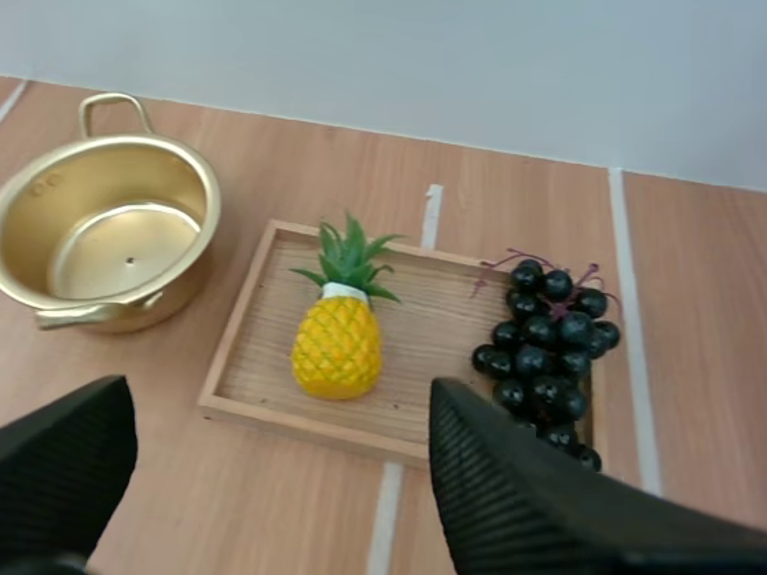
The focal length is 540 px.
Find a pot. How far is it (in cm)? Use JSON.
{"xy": [98, 231], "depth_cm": 43.6}
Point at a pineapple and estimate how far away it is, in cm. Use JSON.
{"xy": [336, 351], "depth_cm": 33.3}
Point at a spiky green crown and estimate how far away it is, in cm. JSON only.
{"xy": [345, 259], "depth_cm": 37.8}
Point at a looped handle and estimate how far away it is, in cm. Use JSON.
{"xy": [101, 99], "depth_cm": 56.9}
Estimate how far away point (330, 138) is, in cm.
53.8
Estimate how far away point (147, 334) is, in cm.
41.2
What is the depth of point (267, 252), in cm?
44.0
